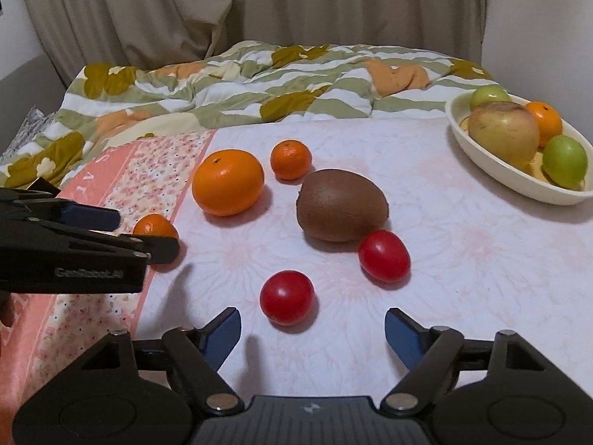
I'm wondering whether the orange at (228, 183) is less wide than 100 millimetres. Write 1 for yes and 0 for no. 1
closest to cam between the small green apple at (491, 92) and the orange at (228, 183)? The orange
